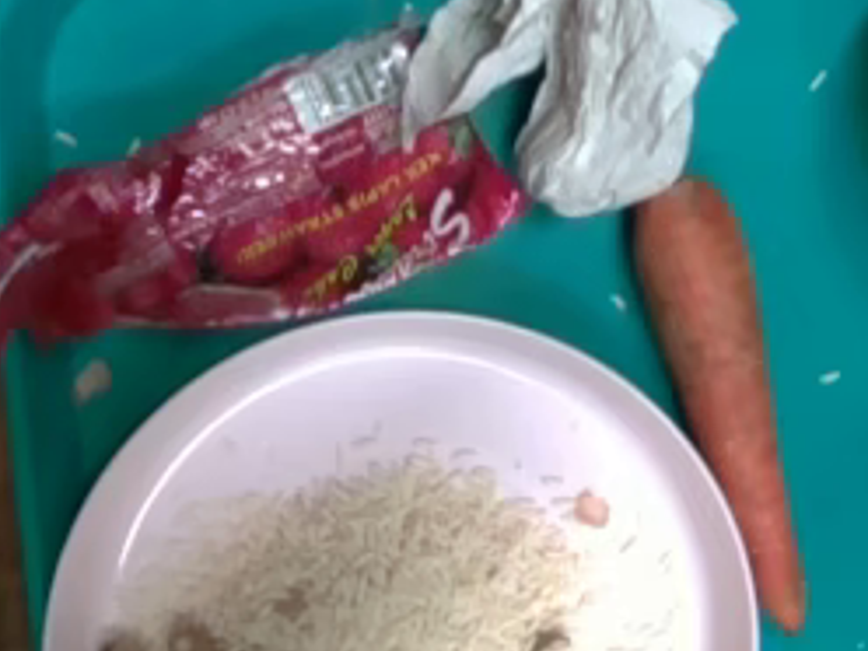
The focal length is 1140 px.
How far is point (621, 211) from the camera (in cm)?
31.2
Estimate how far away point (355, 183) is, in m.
0.29
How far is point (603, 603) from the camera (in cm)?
31.5
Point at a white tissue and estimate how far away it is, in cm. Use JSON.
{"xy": [600, 12], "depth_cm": 25.3}
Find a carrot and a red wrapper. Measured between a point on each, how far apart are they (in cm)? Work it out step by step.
Carrot: at (694, 257), depth ≈ 29.0 cm
Red wrapper: at (274, 215), depth ≈ 28.5 cm
Difference across the image ≈ 10.7 cm
Depth difference = 29.0 - 28.5 = 0.5 cm
Distance = √(difference across the image² + depth difference²) = √(10.7² + 0.5²) = 10.7 cm
